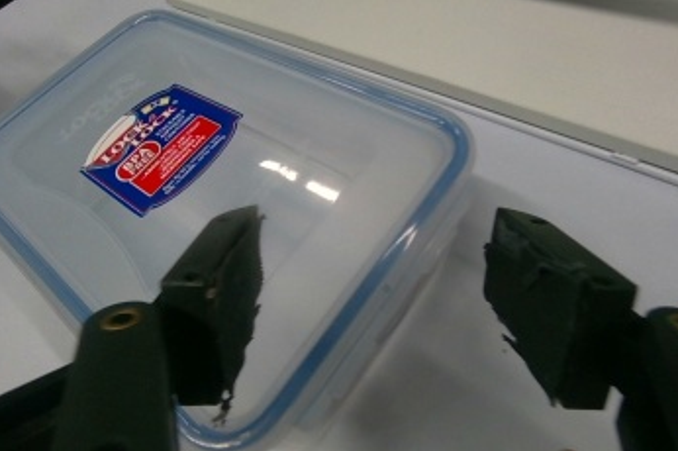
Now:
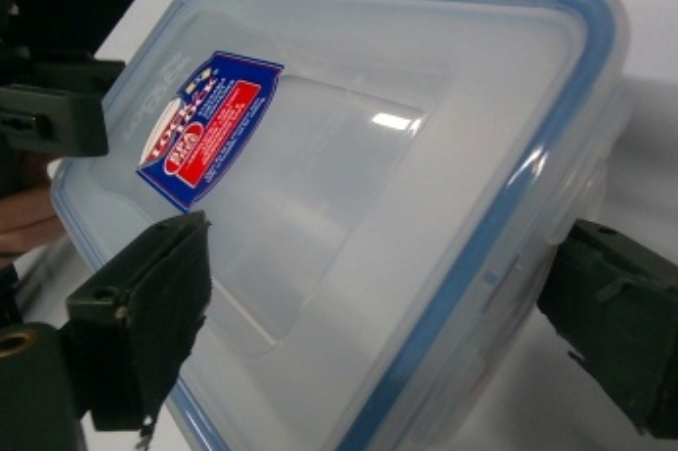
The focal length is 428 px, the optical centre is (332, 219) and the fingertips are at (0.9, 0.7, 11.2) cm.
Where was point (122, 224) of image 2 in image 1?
[56, 216]
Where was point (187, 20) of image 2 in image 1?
[139, 45]
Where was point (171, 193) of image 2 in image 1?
[125, 197]
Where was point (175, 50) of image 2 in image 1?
[126, 68]
